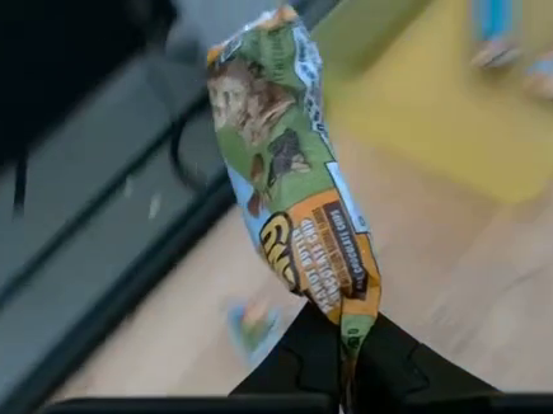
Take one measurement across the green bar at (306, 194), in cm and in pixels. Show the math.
Physical span ≈ 2.6 cm
Opposite edges: (243, 213), (344, 184)
Span in pixels = √((344 - 243)² + (213 - 184)²) = 105 px
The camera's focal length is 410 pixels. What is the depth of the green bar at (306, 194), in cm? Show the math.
Distance from the camera = focal length · physical span / span in pixels = 410 · 2.6 / 105 = 10.2 cm
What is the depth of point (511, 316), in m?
0.237
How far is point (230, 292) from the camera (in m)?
0.293
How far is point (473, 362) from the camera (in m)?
0.232
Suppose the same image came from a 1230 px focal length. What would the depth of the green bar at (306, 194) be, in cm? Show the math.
Distance from the camera = focal length · physical span / span in pixels = 1230 · 2.6 / 105 = 30.5 cm
